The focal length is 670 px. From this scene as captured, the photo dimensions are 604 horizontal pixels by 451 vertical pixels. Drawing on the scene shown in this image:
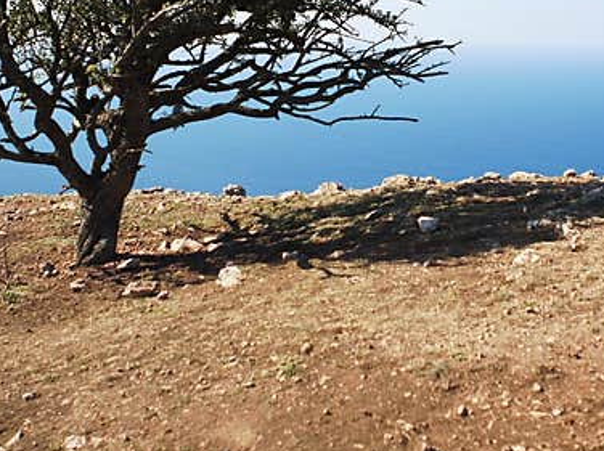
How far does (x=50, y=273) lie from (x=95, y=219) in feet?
5.99

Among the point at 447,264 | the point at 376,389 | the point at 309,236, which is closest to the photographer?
the point at 376,389

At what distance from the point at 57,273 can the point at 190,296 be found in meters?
4.61

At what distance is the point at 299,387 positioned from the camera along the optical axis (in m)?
11.1

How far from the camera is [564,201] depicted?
19.0m

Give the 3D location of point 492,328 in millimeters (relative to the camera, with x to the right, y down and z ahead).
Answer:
(3427, 1805, 12188)

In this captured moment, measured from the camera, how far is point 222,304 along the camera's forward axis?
15.3 m

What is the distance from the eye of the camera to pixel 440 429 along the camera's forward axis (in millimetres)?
9436

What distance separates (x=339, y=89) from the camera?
19512mm

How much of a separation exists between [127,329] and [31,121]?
7.68m

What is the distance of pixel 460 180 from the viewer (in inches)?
919

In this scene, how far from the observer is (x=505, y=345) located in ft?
37.6

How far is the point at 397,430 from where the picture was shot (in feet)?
31.4

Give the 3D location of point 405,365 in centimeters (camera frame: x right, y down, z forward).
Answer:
(172, 226, 1133)

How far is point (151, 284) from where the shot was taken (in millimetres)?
17142

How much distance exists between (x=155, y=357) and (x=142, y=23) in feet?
26.7

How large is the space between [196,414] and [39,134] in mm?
10566

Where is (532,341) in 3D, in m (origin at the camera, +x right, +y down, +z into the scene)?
(3.90, 1.92, 11.47)

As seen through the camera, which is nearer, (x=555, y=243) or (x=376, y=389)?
(x=376, y=389)

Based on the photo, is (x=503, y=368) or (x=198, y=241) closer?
(x=503, y=368)

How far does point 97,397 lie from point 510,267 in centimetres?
882

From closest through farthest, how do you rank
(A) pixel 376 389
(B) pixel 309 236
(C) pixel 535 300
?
(A) pixel 376 389
(C) pixel 535 300
(B) pixel 309 236
